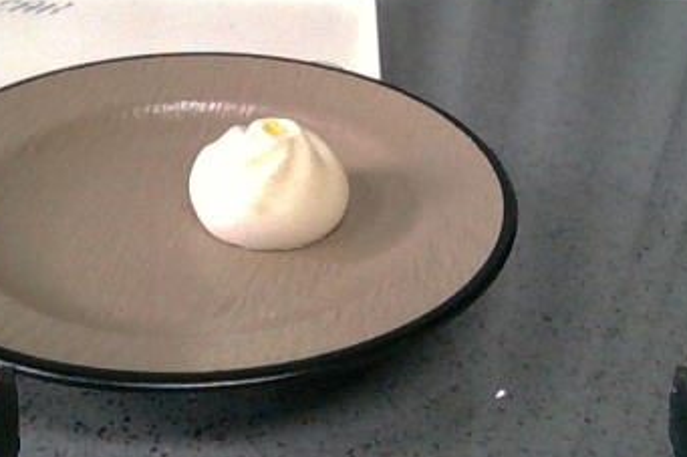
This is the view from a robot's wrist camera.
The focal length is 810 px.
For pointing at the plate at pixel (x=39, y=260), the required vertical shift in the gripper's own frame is down.
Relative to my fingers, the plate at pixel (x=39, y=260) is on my left.
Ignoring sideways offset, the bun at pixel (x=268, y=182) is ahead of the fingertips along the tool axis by 166 millimeters.
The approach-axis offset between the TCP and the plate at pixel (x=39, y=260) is 157 millimeters.
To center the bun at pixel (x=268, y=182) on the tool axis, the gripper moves 7 millimeters to the left and 60 millimeters down.
